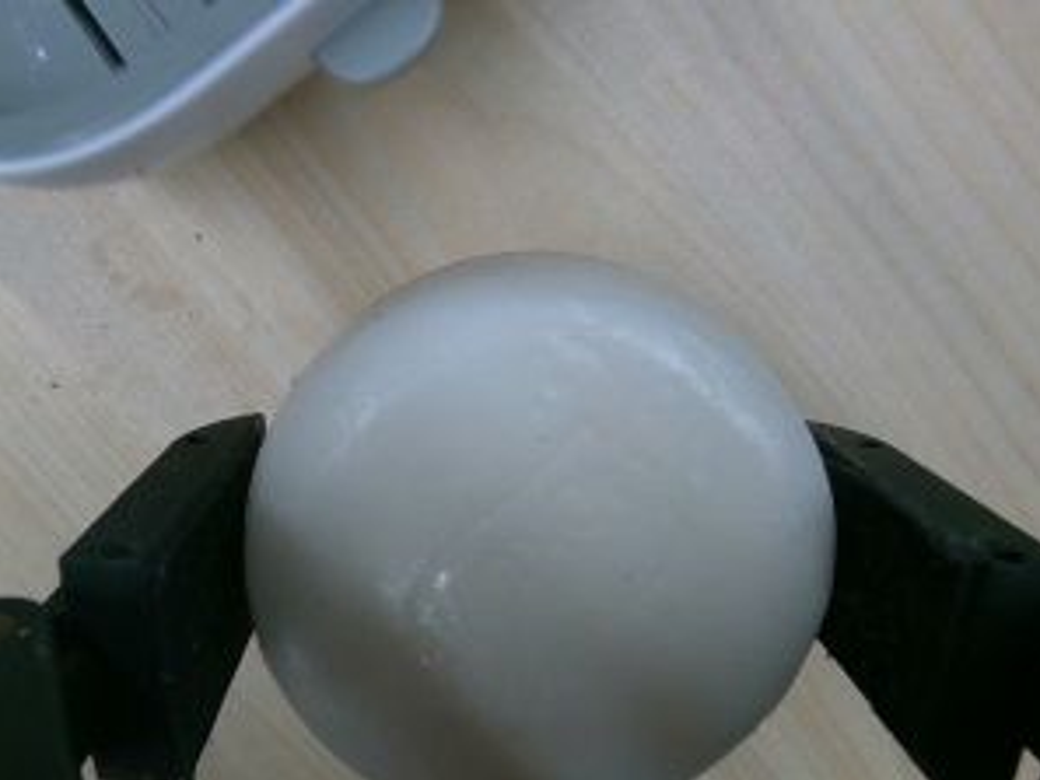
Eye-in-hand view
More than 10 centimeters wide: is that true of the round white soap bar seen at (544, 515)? Nope
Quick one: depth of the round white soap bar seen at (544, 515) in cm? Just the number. 8
